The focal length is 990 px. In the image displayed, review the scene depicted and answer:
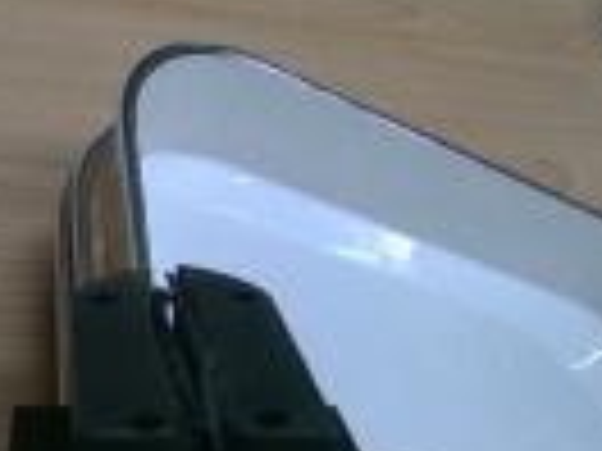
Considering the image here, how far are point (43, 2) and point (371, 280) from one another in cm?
9.4

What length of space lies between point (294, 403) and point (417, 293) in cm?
13.9

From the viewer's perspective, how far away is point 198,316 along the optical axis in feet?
0.326

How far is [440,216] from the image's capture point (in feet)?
0.745

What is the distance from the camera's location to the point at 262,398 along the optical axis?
0.280 feet

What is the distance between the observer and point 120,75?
0.216 metres

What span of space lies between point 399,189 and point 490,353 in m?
0.040

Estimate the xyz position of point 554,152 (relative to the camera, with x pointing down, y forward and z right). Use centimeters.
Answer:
(-2.0, 30.9, 6.9)

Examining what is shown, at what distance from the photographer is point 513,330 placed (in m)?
0.232

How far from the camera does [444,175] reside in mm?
222

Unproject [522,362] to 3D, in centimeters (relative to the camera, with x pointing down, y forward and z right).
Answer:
(3.0, 22.6, 4.5)

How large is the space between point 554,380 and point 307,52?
0.102m

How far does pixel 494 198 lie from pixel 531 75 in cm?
11.8

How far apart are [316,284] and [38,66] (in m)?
0.073

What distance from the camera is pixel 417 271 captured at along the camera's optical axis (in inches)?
8.86

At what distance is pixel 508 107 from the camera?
313mm

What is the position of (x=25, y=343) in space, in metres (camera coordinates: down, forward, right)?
(0.019, 0.155, -0.044)

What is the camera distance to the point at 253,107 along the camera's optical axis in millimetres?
201
